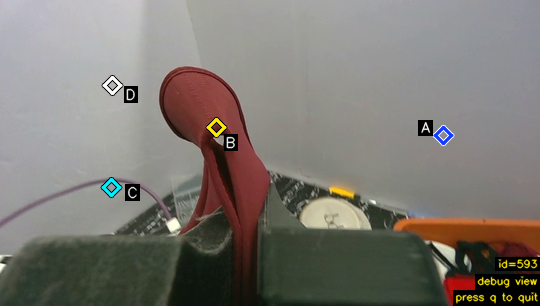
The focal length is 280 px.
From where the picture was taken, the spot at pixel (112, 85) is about 29 inches away.
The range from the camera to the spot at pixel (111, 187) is 32 inches.
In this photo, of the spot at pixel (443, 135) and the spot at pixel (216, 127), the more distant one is the spot at pixel (443, 135).
